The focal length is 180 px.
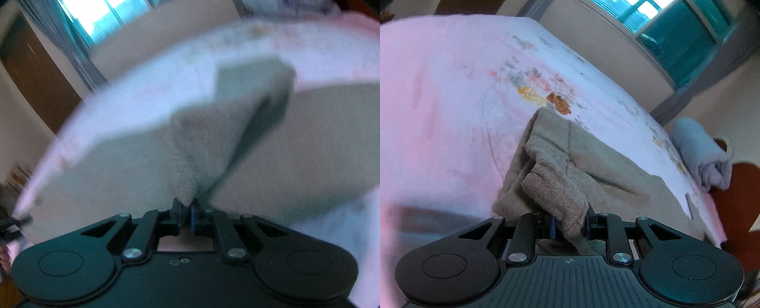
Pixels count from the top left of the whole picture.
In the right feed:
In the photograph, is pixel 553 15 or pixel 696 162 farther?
pixel 553 15

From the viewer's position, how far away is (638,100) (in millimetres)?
1715

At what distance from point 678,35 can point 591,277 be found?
2.23 metres

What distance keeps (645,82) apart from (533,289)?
194.0cm

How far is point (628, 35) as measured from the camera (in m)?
1.29

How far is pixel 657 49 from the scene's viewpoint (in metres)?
1.45

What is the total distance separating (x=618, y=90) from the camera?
0.95 meters

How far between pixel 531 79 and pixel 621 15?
1.68m

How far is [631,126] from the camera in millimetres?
569

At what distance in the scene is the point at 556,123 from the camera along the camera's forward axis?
19.8 centimetres

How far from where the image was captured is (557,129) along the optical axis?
0.19 metres

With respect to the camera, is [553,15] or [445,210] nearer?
[445,210]

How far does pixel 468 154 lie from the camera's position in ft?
0.44

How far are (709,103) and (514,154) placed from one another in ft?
7.88

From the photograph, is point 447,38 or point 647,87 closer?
point 447,38

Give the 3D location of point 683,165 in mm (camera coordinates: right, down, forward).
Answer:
(789, 5, 1062)

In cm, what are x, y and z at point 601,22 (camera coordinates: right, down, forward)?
(27.3, -129.6, 121.2)
